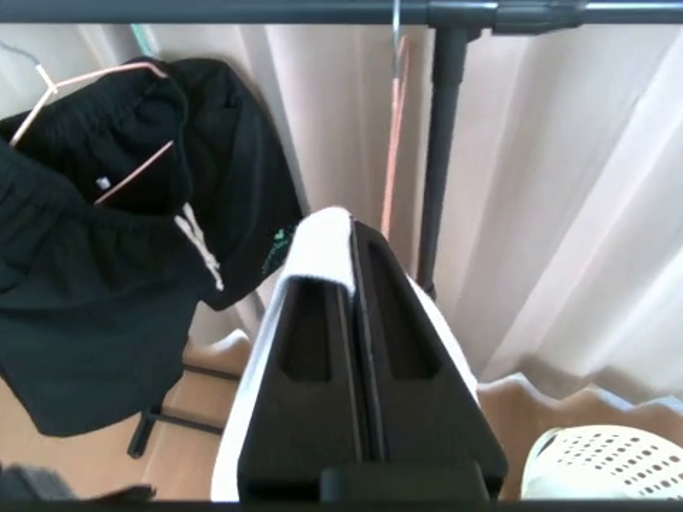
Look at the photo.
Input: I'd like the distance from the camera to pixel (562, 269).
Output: about 89.6 cm
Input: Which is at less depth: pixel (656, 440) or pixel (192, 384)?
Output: pixel (656, 440)
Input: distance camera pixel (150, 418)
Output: about 132.6 cm
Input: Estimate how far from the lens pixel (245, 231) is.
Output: about 76.4 cm
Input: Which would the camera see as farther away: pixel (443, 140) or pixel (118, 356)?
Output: pixel (118, 356)
